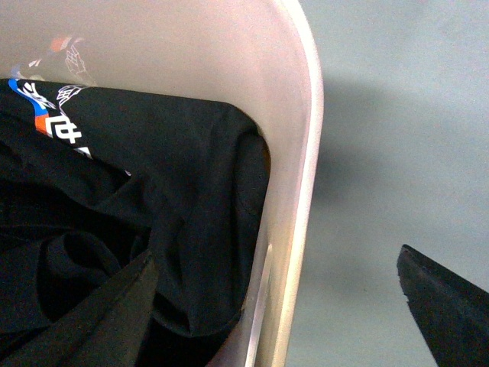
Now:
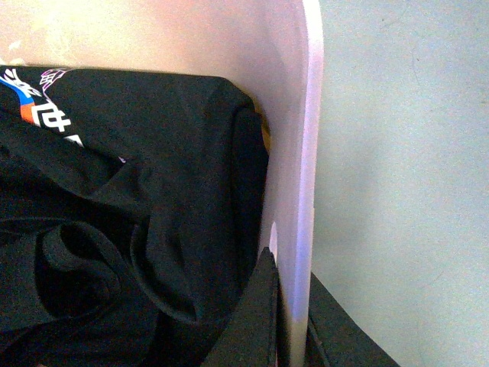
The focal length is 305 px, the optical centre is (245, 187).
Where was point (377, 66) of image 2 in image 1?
[392, 55]
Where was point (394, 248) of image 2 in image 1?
hidden
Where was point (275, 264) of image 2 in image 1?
on the gripper
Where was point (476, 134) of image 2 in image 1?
out of view
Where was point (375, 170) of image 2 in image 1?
[386, 168]
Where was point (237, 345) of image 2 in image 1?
on the gripper
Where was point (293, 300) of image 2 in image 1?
on the gripper
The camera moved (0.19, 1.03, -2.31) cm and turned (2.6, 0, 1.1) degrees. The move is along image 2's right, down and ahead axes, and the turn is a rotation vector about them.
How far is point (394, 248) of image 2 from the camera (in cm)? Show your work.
In image 1: hidden, so can't triangulate
Estimated depth ≈ 33.6 cm
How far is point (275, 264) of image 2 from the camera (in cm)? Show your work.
In image 1: it moves with the camera, so can't triangulate
Estimated depth ≈ 8.8 cm
